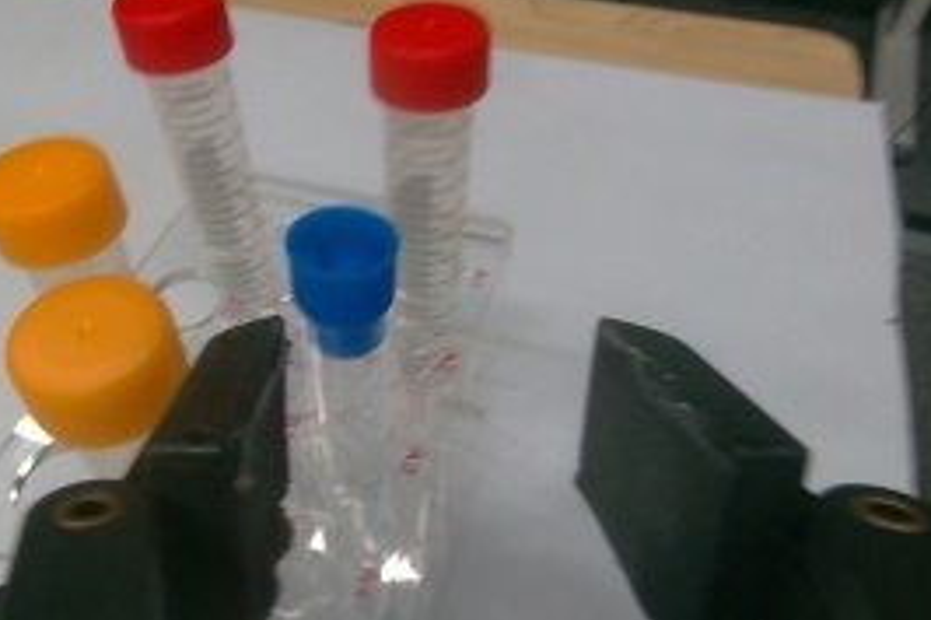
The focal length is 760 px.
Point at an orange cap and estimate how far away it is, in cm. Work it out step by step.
Position in the image: (99, 366)
Edge pixels: (19, 390), (177, 333)
Size in pixels = sqrt((177 - 19)**2 + (390 - 333)**2) = 168 px
Physical size ~ 2.0 cm
Distance from the camera = focal length * physical size / size in pixels = 760 * 2.0 / 168 = 9.0 cm
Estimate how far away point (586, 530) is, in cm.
20.4
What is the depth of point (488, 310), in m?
0.254
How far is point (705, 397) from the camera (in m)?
0.083
